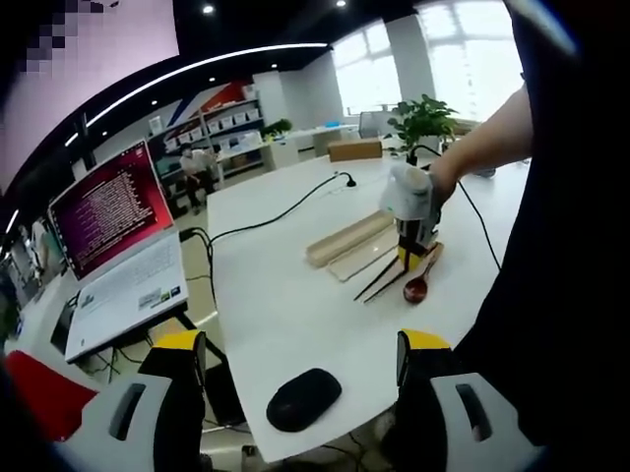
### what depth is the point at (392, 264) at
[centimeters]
I'd say 38.7 cm.

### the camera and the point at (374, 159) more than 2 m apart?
No

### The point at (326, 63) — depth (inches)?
Around 140.7 in.

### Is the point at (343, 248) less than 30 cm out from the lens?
No

